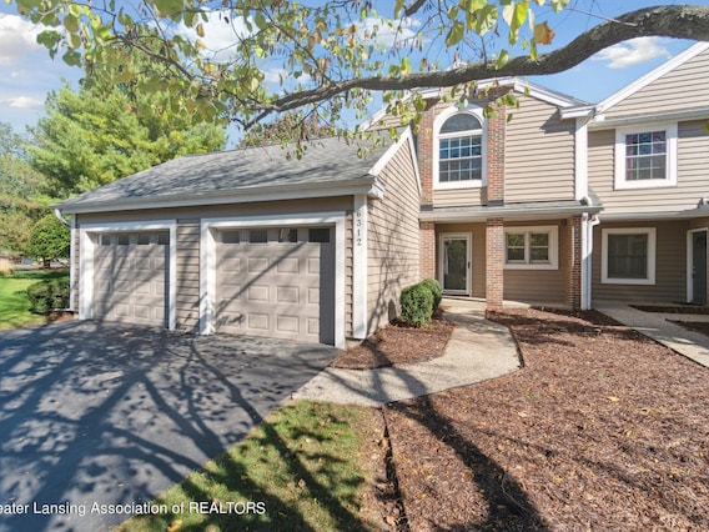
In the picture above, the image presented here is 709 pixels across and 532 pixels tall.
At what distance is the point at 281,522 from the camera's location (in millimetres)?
2329

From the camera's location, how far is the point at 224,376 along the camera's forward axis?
5.12 meters

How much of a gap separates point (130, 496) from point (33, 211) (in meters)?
34.1

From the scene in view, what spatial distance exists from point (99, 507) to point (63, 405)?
230cm

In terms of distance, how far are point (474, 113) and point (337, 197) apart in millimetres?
7453

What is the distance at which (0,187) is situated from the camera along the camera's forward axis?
40522mm

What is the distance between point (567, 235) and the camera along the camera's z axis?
38.7 ft

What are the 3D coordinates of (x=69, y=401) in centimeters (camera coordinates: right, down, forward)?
(-343, 162, 417)

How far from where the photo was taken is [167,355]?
6148 millimetres

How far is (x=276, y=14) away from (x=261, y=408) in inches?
180

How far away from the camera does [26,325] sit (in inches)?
334

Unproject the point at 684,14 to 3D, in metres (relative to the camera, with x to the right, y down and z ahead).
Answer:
(2.30, -1.76, 2.63)

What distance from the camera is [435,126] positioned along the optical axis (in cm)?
1211

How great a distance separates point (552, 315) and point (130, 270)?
11.2m

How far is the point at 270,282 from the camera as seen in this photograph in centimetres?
730

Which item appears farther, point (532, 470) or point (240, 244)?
point (240, 244)

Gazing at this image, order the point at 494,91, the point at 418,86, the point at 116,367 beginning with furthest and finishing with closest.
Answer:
the point at 494,91, the point at 116,367, the point at 418,86

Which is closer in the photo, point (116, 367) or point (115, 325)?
point (116, 367)

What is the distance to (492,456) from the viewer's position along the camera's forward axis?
3144mm

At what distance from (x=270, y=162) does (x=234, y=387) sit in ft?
19.7

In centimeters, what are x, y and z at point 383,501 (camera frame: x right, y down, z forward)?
(21, 171, 263)

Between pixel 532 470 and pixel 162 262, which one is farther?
pixel 162 262

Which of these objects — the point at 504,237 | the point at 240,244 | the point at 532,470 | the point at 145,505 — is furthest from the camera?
the point at 504,237
